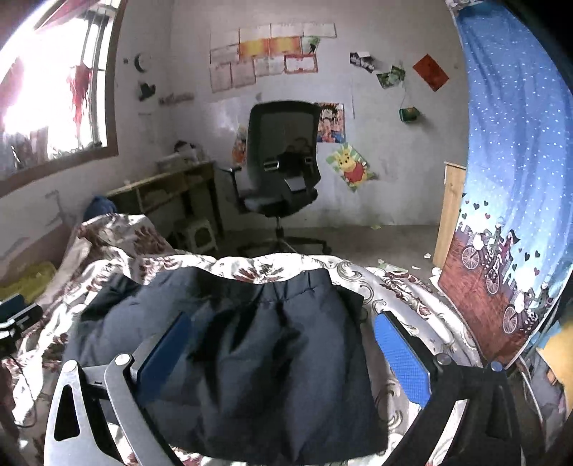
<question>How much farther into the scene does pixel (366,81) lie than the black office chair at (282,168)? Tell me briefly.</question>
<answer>Depth difference is 31.9 cm.</answer>
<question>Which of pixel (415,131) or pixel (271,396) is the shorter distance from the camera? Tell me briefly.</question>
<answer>That would be pixel (271,396).</answer>
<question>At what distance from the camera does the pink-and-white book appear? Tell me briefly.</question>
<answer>I can't answer that: there isn't a pink-and-white book in the photo.</answer>
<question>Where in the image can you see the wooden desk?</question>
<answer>(168,193)</answer>
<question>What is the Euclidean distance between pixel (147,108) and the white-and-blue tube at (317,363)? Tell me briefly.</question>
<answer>I can't tell, because I don't see any white-and-blue tube.</answer>
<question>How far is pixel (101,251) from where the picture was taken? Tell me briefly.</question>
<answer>62.3 cm from the camera.</answer>
